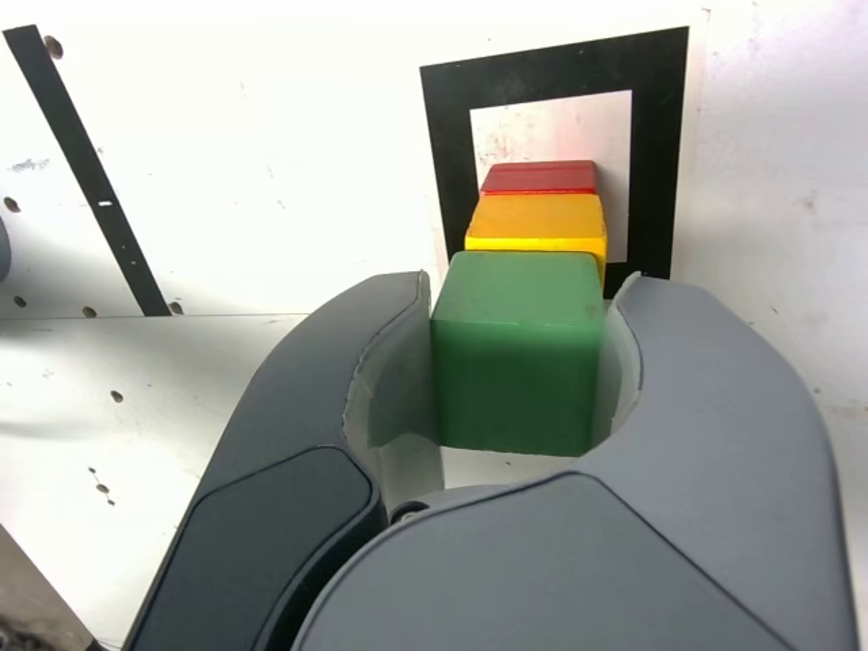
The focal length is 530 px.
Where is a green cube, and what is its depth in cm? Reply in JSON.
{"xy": [517, 322], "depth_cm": 11.1}
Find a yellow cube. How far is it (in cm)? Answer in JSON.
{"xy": [510, 223], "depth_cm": 15.9}
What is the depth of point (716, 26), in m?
0.180
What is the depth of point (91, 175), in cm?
26.8
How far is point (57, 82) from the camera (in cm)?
24.5
